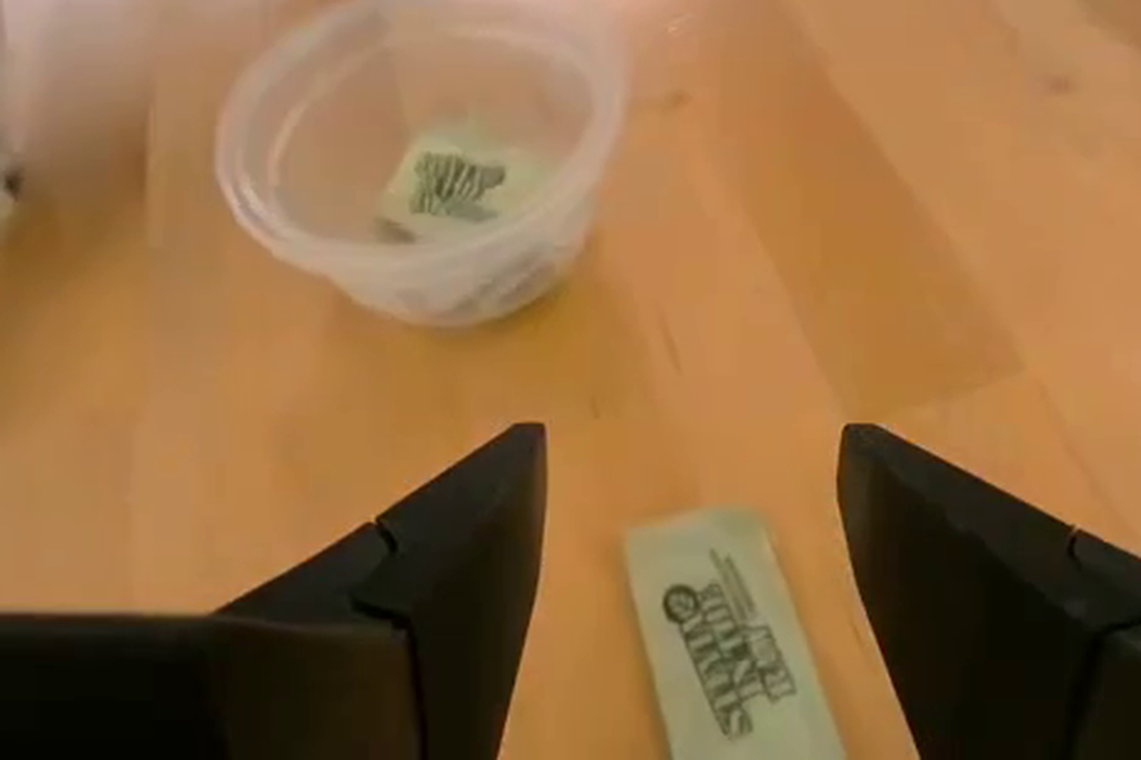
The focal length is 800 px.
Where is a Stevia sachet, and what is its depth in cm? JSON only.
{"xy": [719, 642], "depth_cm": 18.1}
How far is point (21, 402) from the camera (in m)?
0.238
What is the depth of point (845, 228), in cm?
23.9
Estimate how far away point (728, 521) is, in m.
0.196
